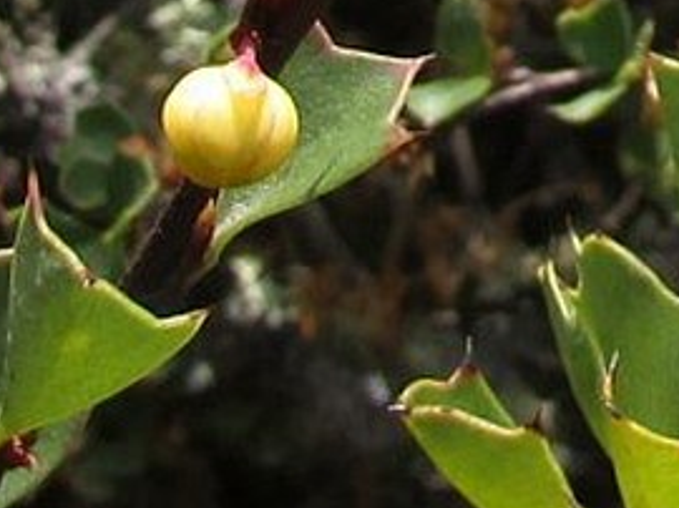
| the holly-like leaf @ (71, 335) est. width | 0.010 meters |
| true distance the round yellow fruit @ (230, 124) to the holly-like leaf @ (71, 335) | 0.014 meters |
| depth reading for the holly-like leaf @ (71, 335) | 0.211 meters |
